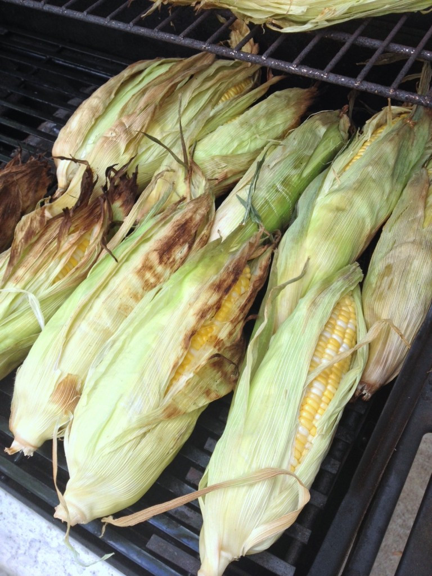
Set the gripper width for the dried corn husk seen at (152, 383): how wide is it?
7.1 cm
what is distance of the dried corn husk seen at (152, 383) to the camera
51.3 cm
